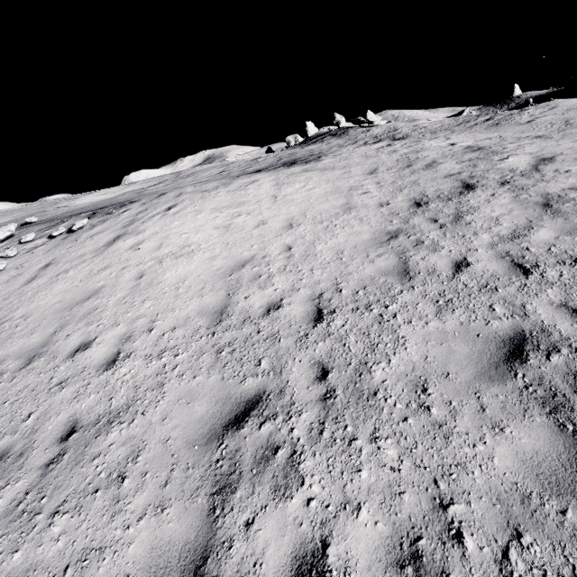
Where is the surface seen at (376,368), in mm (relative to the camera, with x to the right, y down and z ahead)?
(1356, 1230, 4449)

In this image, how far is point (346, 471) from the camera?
339 centimetres

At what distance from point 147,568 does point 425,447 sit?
10.8 ft

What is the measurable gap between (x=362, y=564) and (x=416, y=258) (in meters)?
5.59

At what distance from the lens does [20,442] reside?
182 inches

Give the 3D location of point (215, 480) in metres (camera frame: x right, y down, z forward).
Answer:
(-0.91, 2.39, 3.58)

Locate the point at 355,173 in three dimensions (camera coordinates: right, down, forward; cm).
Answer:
(296, -507, 1273)

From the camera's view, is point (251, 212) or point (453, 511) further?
point (251, 212)

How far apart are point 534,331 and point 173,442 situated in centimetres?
563

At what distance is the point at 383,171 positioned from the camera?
12688 mm

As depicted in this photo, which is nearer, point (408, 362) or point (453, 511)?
point (453, 511)

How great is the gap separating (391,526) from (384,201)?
9.01 m

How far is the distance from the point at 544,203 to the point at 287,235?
7.01 metres

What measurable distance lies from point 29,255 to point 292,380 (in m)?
11.6

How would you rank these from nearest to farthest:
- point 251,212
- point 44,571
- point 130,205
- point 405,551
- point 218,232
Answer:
point 405,551, point 44,571, point 218,232, point 251,212, point 130,205

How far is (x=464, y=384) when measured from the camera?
3961 mm

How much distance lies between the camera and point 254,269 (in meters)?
7.40

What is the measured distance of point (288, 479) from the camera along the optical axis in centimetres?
344

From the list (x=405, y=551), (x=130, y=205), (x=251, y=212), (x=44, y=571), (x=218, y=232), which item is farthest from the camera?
(x=130, y=205)

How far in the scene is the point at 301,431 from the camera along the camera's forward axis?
3875mm

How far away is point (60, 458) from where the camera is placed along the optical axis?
4246 mm

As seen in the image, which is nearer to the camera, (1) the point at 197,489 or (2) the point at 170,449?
(1) the point at 197,489

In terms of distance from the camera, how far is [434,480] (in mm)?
3150
